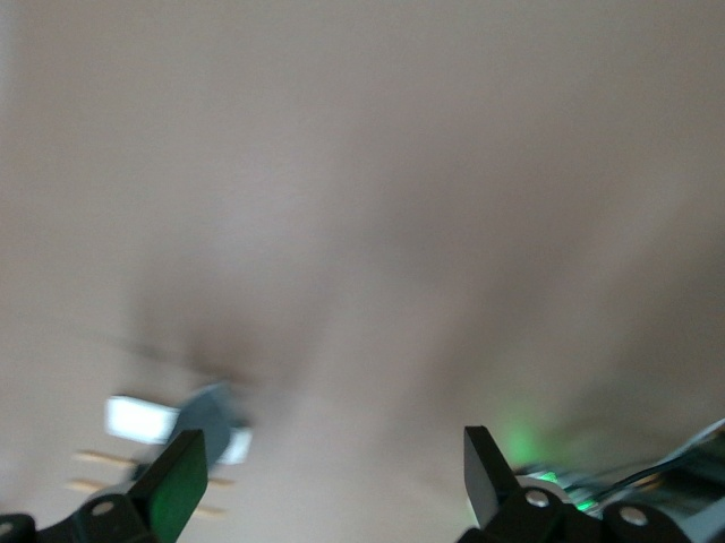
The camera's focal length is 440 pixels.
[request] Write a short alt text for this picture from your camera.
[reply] Two black gripper fingers in front of a pale, softly shadowed surface, with a green glow at the lower right.
[request] Estimate how far the point at [212, 413] lies from the point at [241, 134] in the physical scene. Use cm.
[reply] Looks like 43.8 centimetres.
[request] What's nearer the camera in this picture, the point at [384, 420] or the point at [293, 256]?
[reply] The point at [293, 256] sits closer.
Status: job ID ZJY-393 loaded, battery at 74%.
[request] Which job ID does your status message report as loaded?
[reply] ZJY-393
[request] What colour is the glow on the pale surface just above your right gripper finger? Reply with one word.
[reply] Green
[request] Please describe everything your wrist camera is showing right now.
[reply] Most of the view is a plain, pale beige-grey surface with soft, blurry shadows. Two black gripper fingers reach in from the bottom edge, with a blurry grey and white fixture with tan prongs behind the left one. At the lower right there are cables and a green glow.
